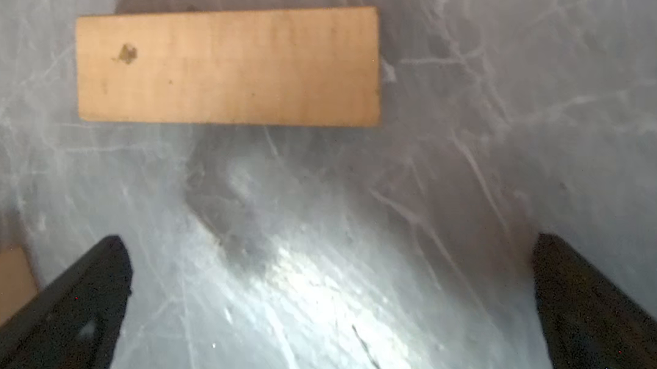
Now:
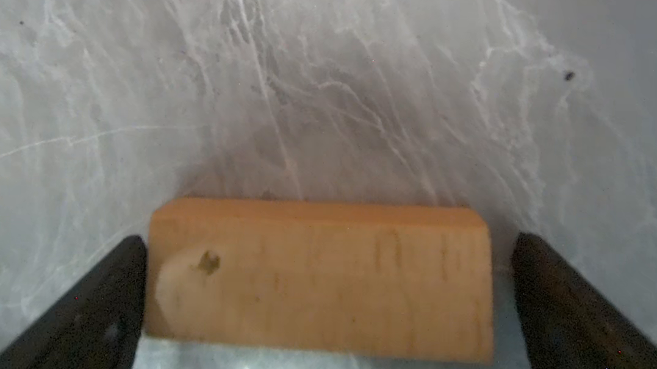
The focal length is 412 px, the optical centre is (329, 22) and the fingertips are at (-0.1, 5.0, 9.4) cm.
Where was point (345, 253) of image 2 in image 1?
[244, 38]
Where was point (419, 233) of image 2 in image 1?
[311, 15]
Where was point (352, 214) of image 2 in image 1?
[258, 11]
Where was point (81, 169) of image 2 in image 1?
out of view
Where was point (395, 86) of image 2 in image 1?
out of view
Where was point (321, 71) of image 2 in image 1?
out of view
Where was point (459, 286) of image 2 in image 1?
[348, 60]
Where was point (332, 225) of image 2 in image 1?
[233, 15]
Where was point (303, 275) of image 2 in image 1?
[208, 60]
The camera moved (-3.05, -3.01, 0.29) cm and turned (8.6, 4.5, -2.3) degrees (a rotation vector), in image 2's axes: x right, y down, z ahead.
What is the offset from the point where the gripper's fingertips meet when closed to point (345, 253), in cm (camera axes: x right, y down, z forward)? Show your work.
In image 1: (244, 38)
Lens distortion: small, but non-square pixels can throw off triangulation
Depth by eye ≈ 9.1 cm
Right of the camera ≈ 0.4 cm
Down from the camera ≈ 4.8 cm
Offset = (right, down, depth) − fingertips = (0.4, 4.8, 9.1) − (-0.1, 5.0, 9.4) = (0.5, -0.2, -0.3) cm
Between the fingers? yes
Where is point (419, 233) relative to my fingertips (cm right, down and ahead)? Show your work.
In image 1: (311, 15)
Lens distortion: small, but non-square pixels can throw off triangulation
Depth by eye ≈ 8.9 cm
Right of the camera ≈ 2.0 cm
Down from the camera ≈ 4.3 cm
Offset = (right, down, depth) − fingertips = (2.0, 4.3, 8.9) − (-0.1, 5.0, 9.4) = (2.1, -0.7, -0.5) cm
Between the fingers? maybe
